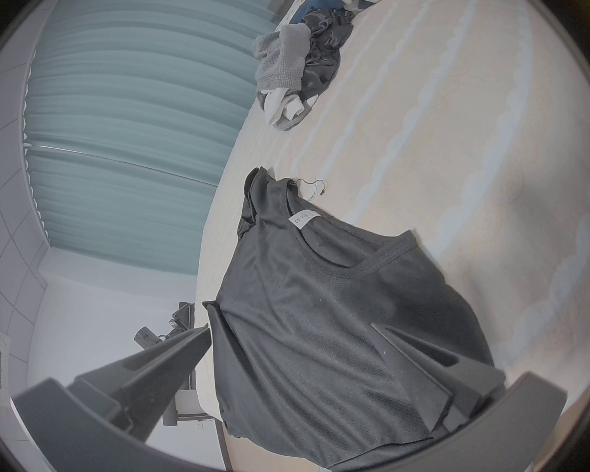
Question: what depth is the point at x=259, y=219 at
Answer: 31.3 cm.

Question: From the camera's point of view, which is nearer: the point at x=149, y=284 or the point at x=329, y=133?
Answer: The point at x=329, y=133.

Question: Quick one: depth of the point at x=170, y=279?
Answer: 220.2 cm.

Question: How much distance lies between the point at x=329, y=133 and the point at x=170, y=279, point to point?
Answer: 288.9 cm.

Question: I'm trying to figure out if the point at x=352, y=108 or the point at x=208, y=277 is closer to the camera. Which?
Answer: The point at x=352, y=108.

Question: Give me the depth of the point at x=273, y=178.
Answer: 33.1 cm.

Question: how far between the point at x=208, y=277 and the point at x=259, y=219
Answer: 59.0 cm.

